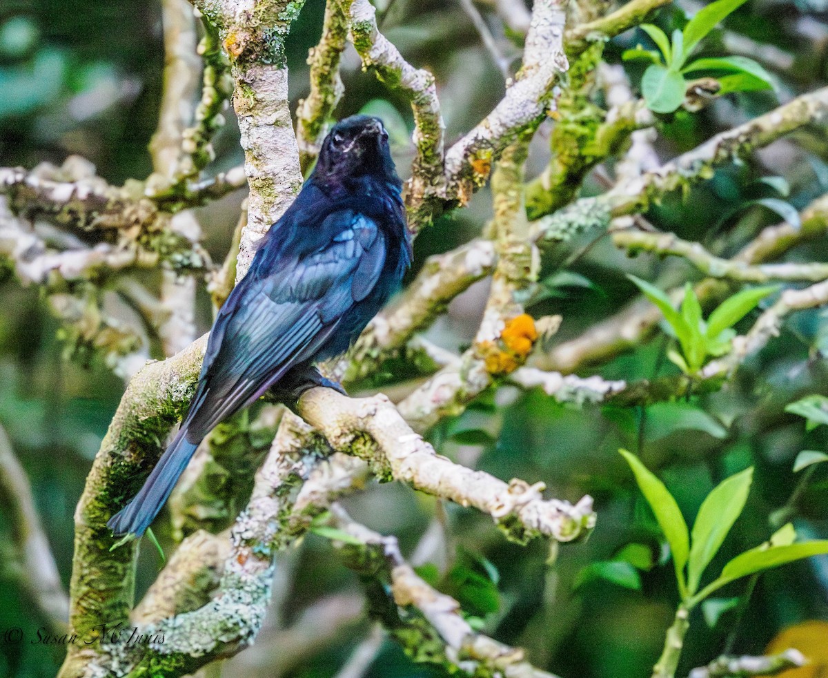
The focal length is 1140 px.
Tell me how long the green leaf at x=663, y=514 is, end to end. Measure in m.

Somewhere around 0.073 m.

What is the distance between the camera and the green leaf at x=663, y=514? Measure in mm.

Close to 528 mm.

